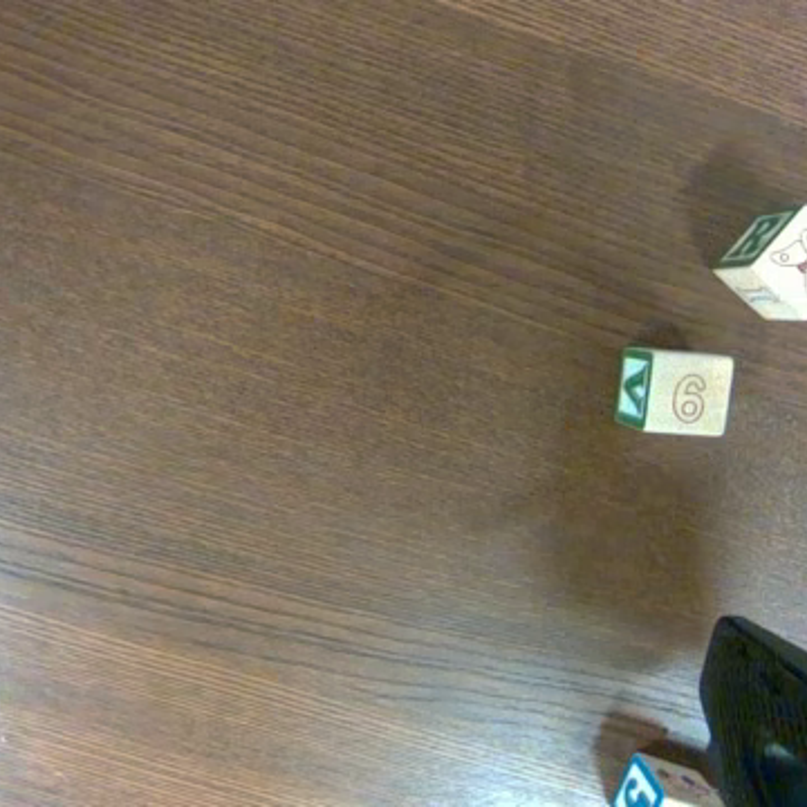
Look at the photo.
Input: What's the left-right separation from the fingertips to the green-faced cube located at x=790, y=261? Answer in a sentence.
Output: Lining my fingers up with the green-faced cube located at x=790, y=261 takes a sideways move of 15.9 centimetres right.
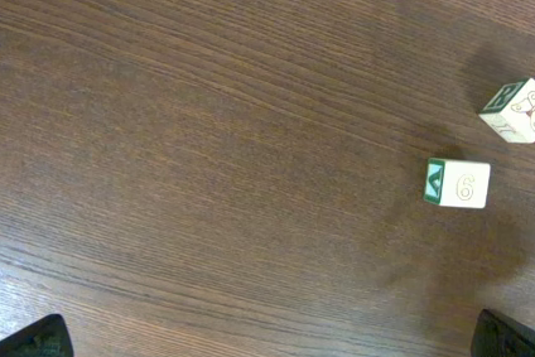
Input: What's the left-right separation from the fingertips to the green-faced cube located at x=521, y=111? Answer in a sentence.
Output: Lining my fingers up with the green-faced cube located at x=521, y=111 takes a sideways move of 15.9 centimetres right.
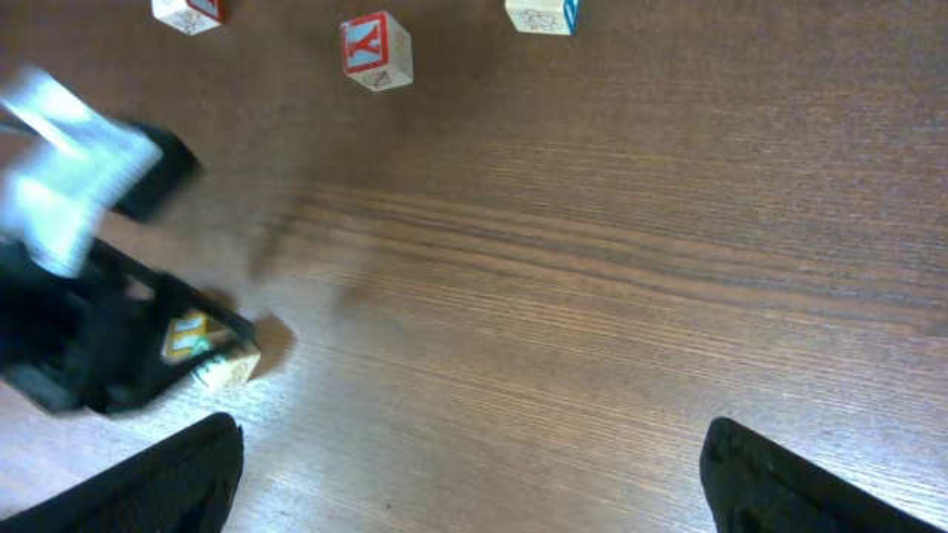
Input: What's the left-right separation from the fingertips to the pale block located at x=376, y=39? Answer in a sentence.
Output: Lining my fingers up with the pale block located at x=376, y=39 takes a sideways move of 5.4 centimetres left.
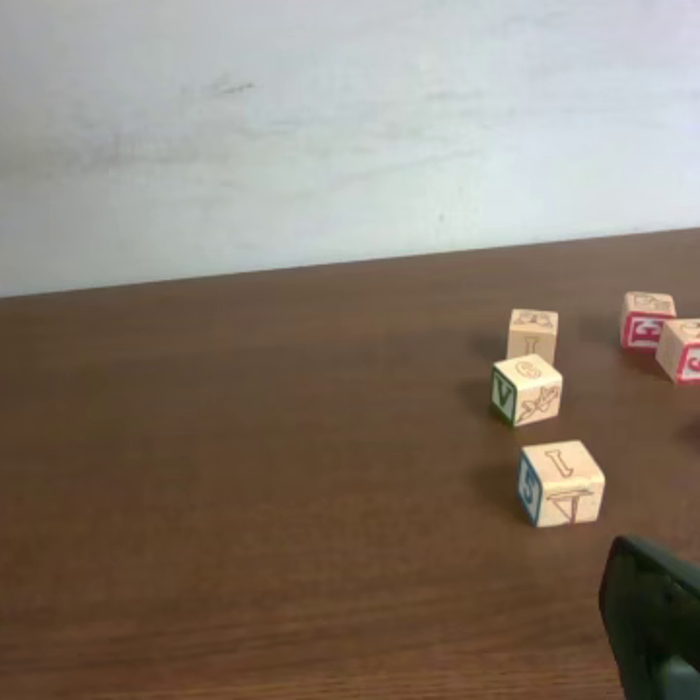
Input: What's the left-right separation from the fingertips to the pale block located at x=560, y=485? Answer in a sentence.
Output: Lining my fingers up with the pale block located at x=560, y=485 takes a sideways move of 13.0 centimetres right.
